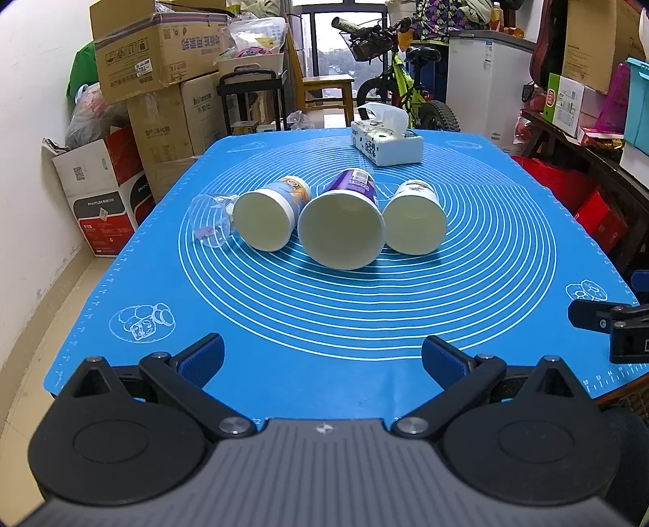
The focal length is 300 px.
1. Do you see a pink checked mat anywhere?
Nope.
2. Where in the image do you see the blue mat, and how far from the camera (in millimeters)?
(324, 332), 242 mm
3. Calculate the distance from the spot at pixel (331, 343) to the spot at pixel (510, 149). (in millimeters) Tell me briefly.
Just about 1481 mm.
